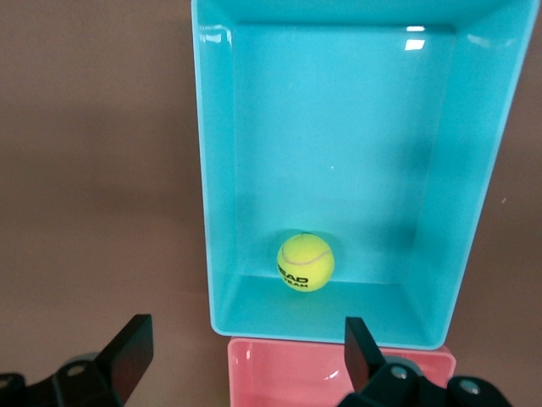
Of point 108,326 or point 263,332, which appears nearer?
point 263,332

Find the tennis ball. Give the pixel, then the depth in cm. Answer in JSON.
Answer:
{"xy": [305, 262], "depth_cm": 36.1}

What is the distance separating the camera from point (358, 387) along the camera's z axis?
12.2cm

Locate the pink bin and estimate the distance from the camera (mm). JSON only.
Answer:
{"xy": [255, 373], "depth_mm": 499}

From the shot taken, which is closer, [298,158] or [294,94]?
[294,94]

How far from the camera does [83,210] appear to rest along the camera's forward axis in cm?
42.0

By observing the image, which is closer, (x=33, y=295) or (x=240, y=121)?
(x=240, y=121)

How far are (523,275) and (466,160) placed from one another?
0.723ft

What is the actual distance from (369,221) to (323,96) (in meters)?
0.157

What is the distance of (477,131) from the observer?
0.908 feet

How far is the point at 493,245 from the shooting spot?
15.46 inches

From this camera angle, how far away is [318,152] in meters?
0.370

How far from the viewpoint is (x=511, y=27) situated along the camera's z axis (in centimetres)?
24.3

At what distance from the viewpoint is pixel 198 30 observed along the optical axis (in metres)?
0.244

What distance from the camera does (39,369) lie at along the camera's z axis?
1.763ft

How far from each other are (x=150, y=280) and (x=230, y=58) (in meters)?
0.308

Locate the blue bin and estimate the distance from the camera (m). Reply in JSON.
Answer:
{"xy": [204, 170], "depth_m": 0.287}

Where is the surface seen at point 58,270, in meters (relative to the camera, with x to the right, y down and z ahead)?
(-0.304, 0.093, 0.459)

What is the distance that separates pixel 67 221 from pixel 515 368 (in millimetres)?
648

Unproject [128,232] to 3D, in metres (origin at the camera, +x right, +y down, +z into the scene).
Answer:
(-0.189, 0.036, 0.427)
